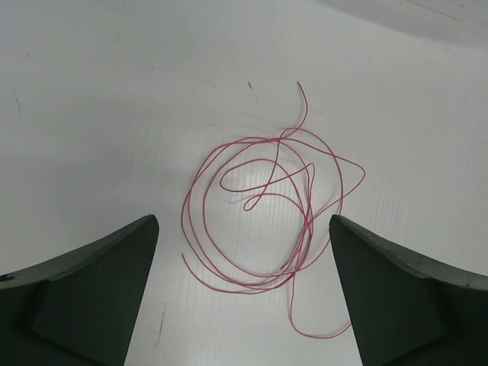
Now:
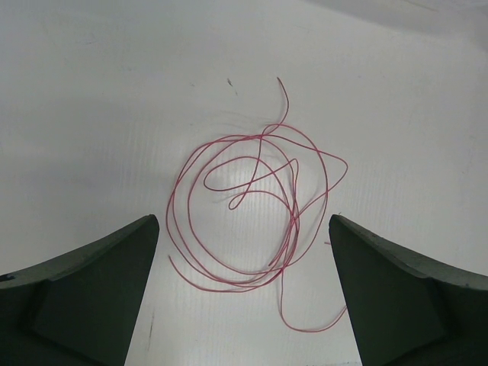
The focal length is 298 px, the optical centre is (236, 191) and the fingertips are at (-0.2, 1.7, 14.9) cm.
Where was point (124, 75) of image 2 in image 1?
[146, 75]
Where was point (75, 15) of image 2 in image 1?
[101, 14]
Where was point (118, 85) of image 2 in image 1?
[140, 84]
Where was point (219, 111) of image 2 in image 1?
[239, 113]
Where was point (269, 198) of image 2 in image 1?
[284, 201]
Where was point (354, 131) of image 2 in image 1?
[372, 138]
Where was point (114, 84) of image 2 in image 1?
[136, 83]
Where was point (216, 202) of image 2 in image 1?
[232, 203]
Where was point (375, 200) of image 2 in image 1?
[390, 208]
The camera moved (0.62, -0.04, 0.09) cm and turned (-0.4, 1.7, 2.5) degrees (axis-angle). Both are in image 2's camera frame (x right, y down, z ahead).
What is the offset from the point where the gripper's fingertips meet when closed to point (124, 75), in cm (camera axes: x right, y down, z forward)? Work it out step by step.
Match in image 1: (146, 75)
Lens distortion: small
With the camera's turn undone = (146, 75) rotated by (0.4, -1.7, -2.5) degrees = (131, 76)
Disparity in x = 131 - 124 = 7 px, too small to triangulate
Depth by eye ~ 24.3 cm
Right of the camera = (x - centre x) * depth / focal length = (124 - 236) * 24.3 / 298 = -9.1 cm
Down from the camera = (y - centre y) * depth / focal length = (75 - 191) * 24.3 / 298 = -9.5 cm
From the fingertips = (right, down, depth) - fingertips = (-9.1, -9.5, 24.3) - (-0.2, 1.7, 14.9) = (-8.9, -11.2, 9.4) cm
Between the fingers? no
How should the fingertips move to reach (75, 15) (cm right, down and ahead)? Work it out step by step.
Match in image 1: (101, 14)
Lens distortion: small
With the camera's turn undone = (101, 14) rotated by (0.4, -1.7, -2.5) degrees = (82, 15)
Disparity in x = 82 - 75 = 7 px, too small to triangulate
Depth by eye ~ 23.2 cm
Right of the camera ~ -12.6 cm
Down from the camera ~ -13.9 cm
From the fingertips = (right, down, depth) - fingertips = (-12.6, -13.9, 23.2) - (-0.2, 1.7, 14.9) = (-12.4, -15.6, 8.3) cm
Between the fingers? no
